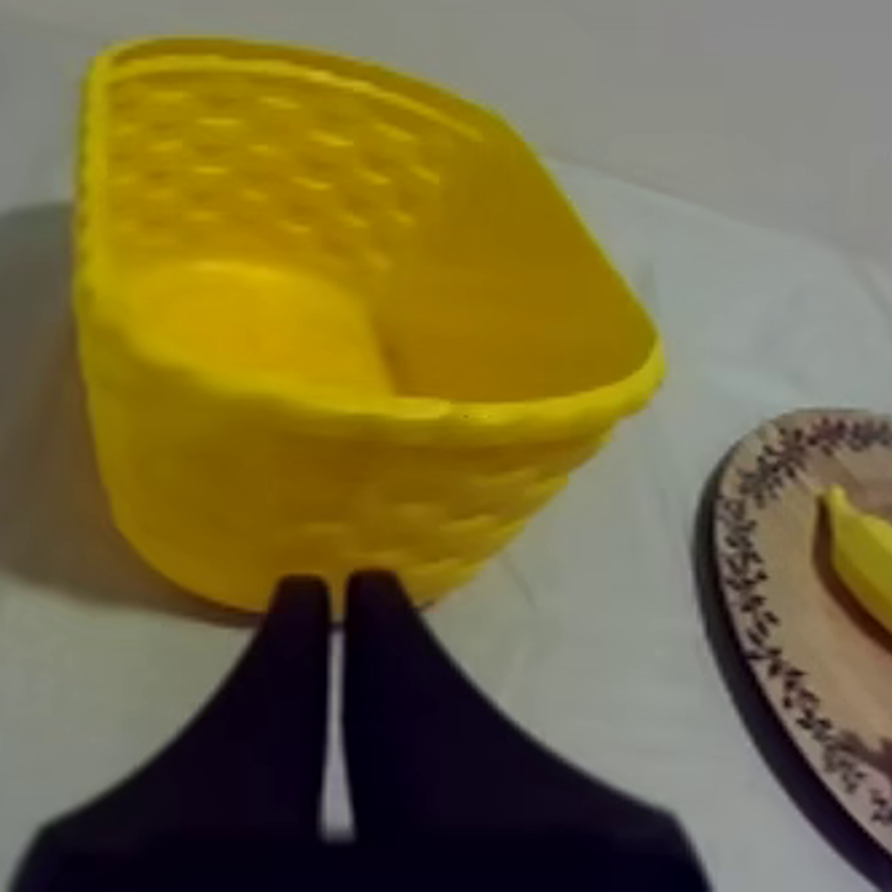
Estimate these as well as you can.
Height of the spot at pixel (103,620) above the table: 0.0 cm
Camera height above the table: 28.1 cm
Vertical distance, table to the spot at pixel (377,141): 7.8 cm
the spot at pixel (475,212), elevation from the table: 7.5 cm
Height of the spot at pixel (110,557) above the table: 0.0 cm
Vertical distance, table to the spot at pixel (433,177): 7.3 cm
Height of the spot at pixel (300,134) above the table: 7.4 cm
